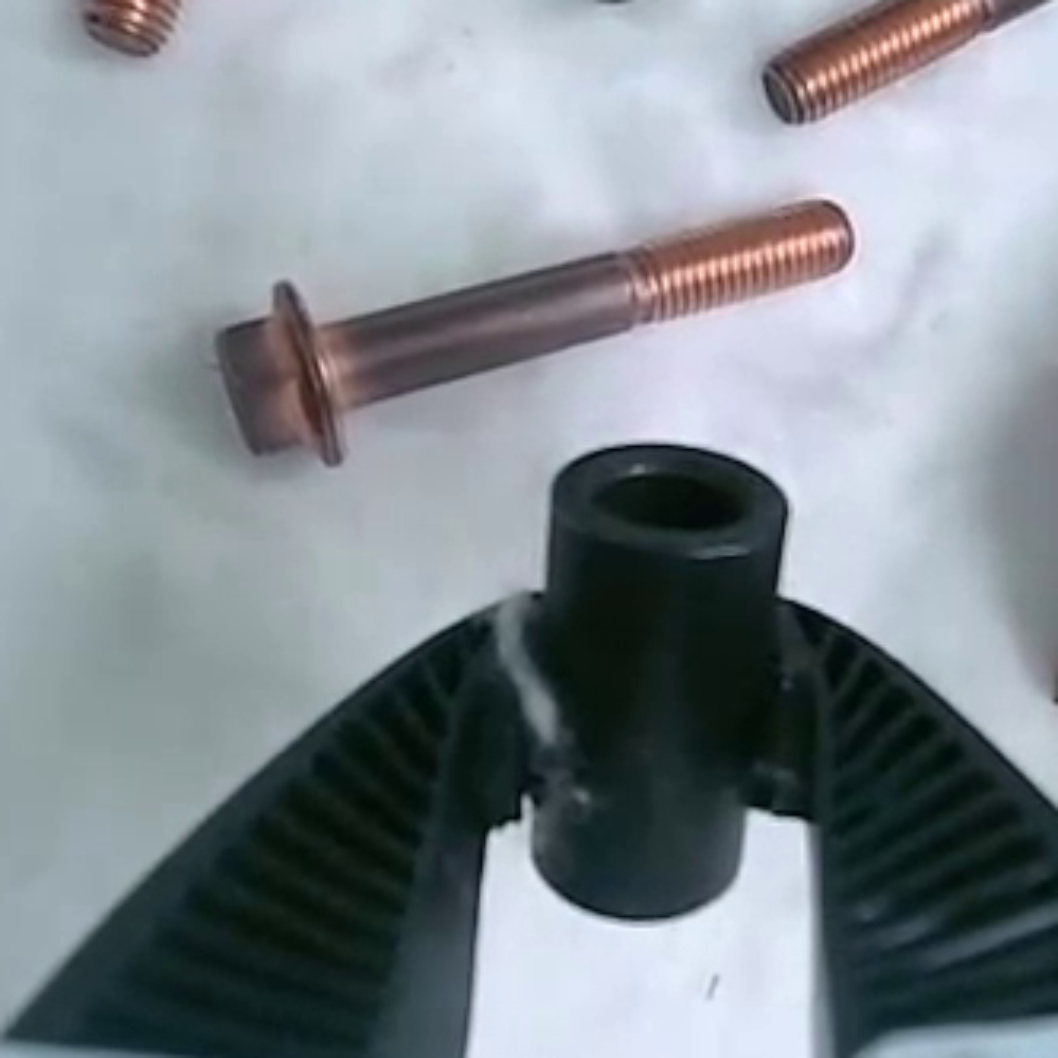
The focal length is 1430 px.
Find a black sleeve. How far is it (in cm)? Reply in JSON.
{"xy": [665, 592], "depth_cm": 10.9}
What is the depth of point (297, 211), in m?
0.168
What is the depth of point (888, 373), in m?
0.182
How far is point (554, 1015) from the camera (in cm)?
16.0
